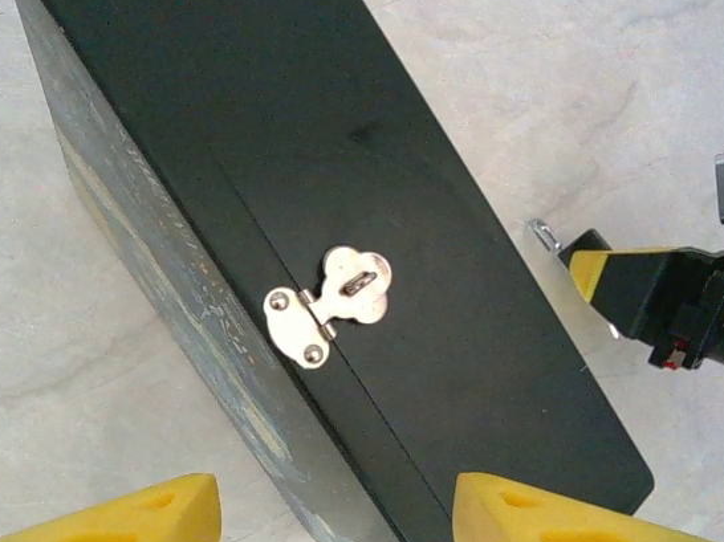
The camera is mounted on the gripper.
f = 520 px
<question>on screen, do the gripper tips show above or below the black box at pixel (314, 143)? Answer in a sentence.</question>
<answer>The gripper tips appear below the black box at pixel (314, 143) in the frame.</answer>
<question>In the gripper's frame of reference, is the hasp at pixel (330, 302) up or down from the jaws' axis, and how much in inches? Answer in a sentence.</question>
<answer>In the gripper frame, the vertical correction needed to align with the hasp at pixel (330, 302) is 0.5 inches up.</answer>
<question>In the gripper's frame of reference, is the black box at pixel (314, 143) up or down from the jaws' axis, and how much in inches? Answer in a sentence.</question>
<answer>In the gripper frame, the vertical correction needed to align with the black box at pixel (314, 143) is 1.9 inches up.</answer>
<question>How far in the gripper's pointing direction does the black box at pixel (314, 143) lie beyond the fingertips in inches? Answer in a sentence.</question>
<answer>In the pointing direction, the distance still to close between the jaws and the black box at pixel (314, 143) is 3.2 inches.</answer>
